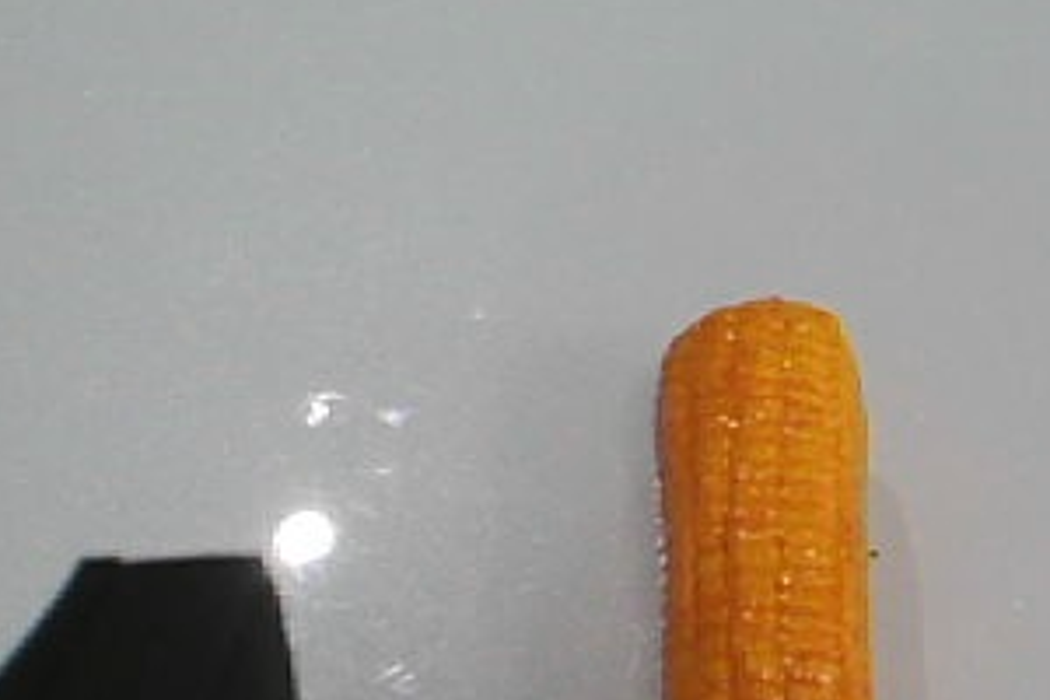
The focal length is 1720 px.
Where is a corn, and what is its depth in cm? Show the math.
Location: (764, 642)
Edge pixels: (667, 653), (866, 648)
Size in pixels = √((866 - 667)² + (653 - 648)²) = 199 px
Physical size ≈ 3.7 cm
Distance from the camera = focal length · physical size / size in pixels = 1720 · 3.7 / 199 = 32.0 cm
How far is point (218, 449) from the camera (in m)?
0.391
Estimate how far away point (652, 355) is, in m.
0.407
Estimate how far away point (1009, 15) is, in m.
0.479
